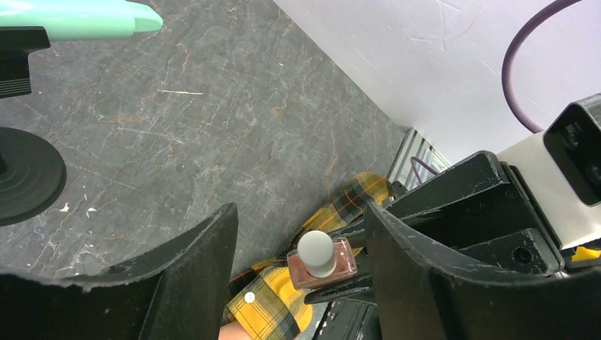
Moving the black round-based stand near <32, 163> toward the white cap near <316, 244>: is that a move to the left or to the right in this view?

right

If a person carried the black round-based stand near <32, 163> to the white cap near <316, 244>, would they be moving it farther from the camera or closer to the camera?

closer

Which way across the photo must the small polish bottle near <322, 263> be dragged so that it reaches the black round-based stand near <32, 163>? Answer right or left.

left

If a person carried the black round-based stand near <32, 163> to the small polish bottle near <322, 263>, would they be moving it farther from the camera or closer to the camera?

closer

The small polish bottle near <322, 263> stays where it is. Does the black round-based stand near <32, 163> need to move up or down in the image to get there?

down

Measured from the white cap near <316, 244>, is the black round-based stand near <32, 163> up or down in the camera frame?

up

